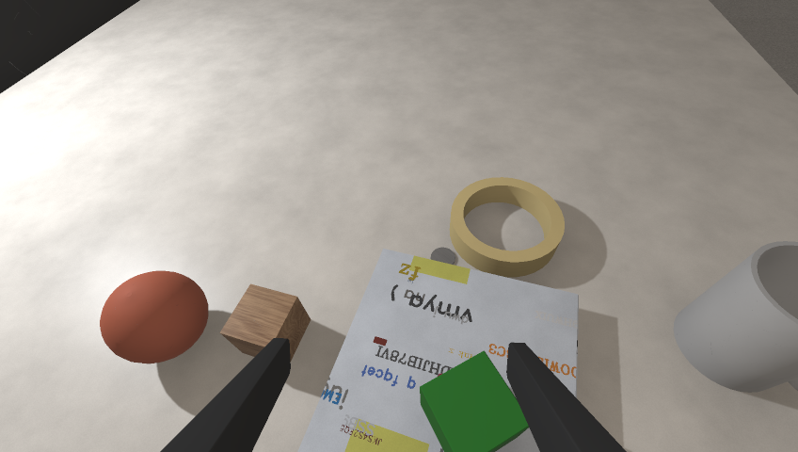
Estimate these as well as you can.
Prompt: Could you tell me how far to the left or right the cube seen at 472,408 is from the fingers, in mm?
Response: Around 39 millimeters right.

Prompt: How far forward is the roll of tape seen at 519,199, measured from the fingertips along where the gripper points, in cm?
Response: The roll of tape seen at 519,199 is 22.5 centimeters ahead.

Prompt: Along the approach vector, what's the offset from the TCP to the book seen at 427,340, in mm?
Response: Approx. 114 millimeters.

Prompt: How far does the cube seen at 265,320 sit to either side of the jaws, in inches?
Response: Roughly 3.7 inches left for the cube seen at 265,320.

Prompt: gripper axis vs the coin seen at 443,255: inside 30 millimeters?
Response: no

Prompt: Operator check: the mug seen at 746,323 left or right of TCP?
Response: Right!

